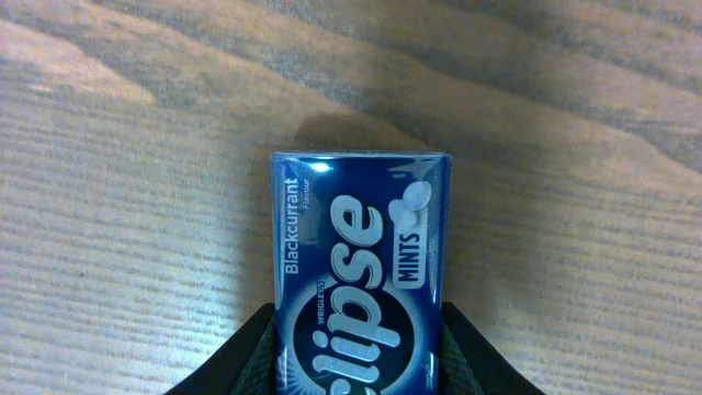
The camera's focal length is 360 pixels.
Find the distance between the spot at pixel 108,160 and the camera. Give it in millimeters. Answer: ~99mm.
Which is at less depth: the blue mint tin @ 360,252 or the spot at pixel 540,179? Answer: The blue mint tin @ 360,252.
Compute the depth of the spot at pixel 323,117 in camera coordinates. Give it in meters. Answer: ~0.096m.
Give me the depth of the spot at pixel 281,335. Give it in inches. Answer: ~3.0in.
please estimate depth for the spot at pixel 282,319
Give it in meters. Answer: ~0.077m.
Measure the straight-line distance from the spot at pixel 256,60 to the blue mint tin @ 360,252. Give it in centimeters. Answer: ~5.9cm.
